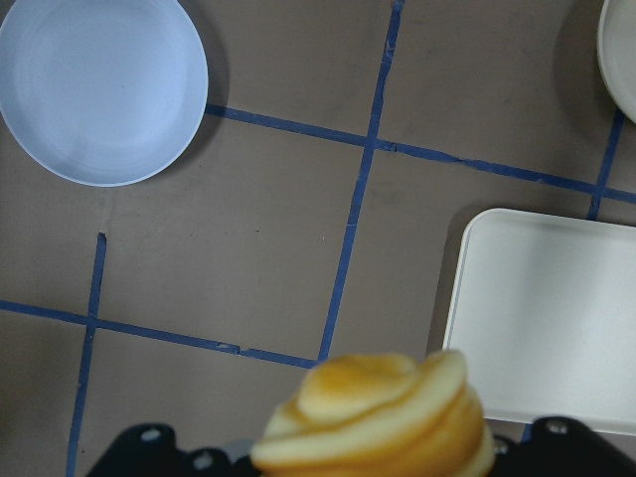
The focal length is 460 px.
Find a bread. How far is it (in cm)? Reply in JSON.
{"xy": [385, 414], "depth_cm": 12.2}
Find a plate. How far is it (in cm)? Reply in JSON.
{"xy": [104, 79], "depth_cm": 44.6}
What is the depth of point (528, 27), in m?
0.441
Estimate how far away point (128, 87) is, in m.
0.447
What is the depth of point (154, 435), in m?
0.113
